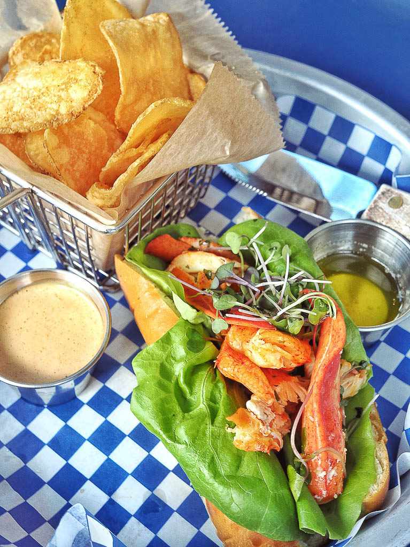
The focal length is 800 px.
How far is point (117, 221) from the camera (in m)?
0.43
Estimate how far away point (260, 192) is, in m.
0.55
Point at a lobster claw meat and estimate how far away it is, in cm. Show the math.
Location: (326, 414)
Opposite edges: (321, 502), (336, 304)
Size in pixels = sqrt((336 - 321)^2 + (502 - 304)^2) = 199 px
Actual size ≈ 10.0 cm
Depth = focal length * actual size / size in pixels = 800 * 10.0 / 199 = 40.2 cm
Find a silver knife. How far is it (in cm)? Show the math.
Location: (304, 185)
Opposite edges: (220, 165), (370, 201)
Size in pixels = sqrt((370 - 220)^2 + (201 - 165)^2) = 154 px
Actual size ≈ 10.5 cm
Depth = focal length * actual size / size in pixels = 800 * 10.5 / 154 = 54.5 cm
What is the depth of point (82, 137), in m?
0.45
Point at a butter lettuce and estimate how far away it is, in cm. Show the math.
Location: (211, 399)
Opposite edges: (141, 241), (306, 537)
Size in pixels = sqrt((306 - 141)^2 + (537 - 241)^2) = 339 px
Actual size ≈ 17.2 cm
Depth = focal length * actual size / size in pixels = 800 * 17.2 / 339 = 40.6 cm
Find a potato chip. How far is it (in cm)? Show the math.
Location: (146, 63)
Opposite edges: (126, 132), (147, 15)
Size in pixels = sqrt((147 - 126)^2 + (132 - 15)^2) = 119 px
Actual size ≈ 6.8 cm
Depth = focal length * actual size / size in pixels = 800 * 6.8 / 119 = 45.7 cm
